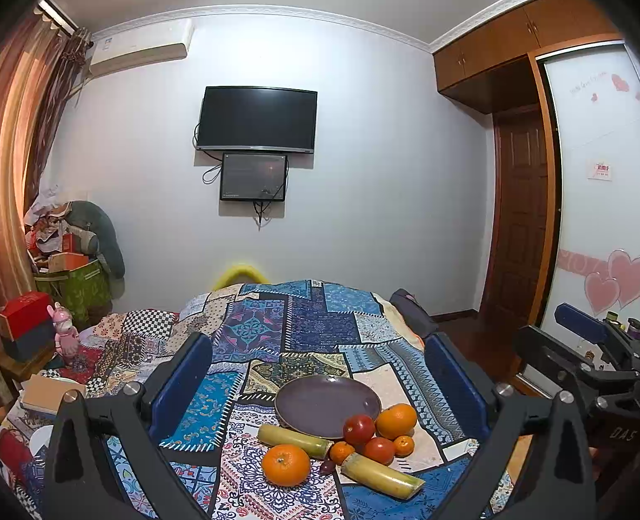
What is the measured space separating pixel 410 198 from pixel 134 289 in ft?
6.791

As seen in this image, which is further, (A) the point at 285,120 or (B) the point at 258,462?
(A) the point at 285,120

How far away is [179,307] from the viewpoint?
1.508 metres

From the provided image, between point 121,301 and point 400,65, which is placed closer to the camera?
point 121,301

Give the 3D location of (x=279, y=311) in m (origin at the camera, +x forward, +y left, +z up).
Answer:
(0.765, 0.122, -0.156)

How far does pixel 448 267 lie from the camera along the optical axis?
2.029m

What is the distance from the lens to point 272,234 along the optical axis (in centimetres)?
159.2

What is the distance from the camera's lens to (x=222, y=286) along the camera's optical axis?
155.1 cm

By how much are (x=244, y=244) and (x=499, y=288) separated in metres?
2.154

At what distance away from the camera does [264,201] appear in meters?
1.480

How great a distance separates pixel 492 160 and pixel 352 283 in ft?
5.878

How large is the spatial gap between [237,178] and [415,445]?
1.470 metres

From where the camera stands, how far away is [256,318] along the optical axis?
726 millimetres

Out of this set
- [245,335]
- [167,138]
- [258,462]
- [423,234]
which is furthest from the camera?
[423,234]

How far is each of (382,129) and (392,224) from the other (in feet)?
2.305

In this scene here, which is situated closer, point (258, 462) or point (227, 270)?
point (258, 462)

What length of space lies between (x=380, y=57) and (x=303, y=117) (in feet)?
2.989

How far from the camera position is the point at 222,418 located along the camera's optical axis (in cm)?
35.7

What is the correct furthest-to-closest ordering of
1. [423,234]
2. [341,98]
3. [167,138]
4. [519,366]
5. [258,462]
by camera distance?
[423,234] → [341,98] → [167,138] → [519,366] → [258,462]

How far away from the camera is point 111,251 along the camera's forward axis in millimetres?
1213

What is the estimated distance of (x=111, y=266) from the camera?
122.1cm

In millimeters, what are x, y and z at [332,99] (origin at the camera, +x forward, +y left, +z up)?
(1503, -85, 1098)

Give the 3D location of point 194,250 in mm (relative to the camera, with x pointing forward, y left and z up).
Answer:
(1477, 789, 58)
